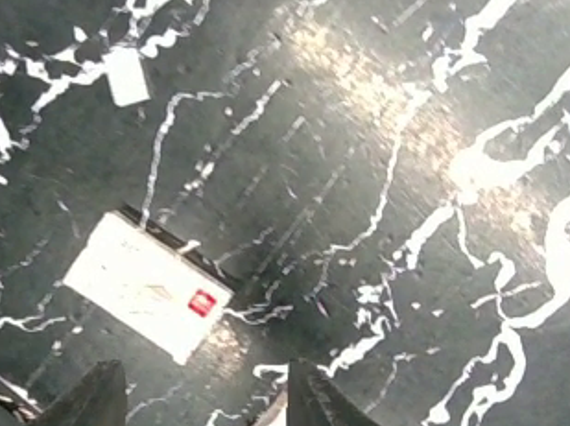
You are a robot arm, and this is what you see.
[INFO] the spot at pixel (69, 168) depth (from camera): 27.0 cm
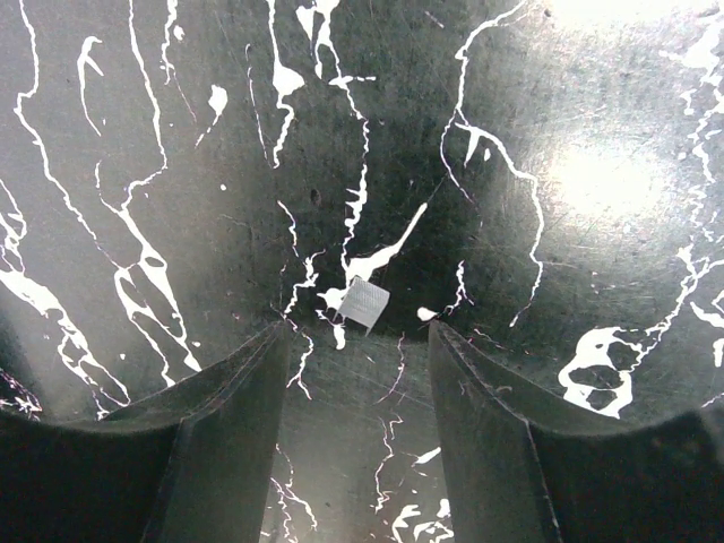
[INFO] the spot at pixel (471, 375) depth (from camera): 9.9 cm
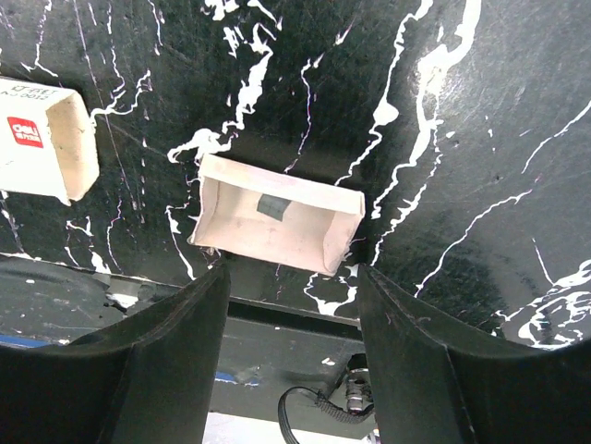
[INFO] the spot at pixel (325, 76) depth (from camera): 10.2 cm
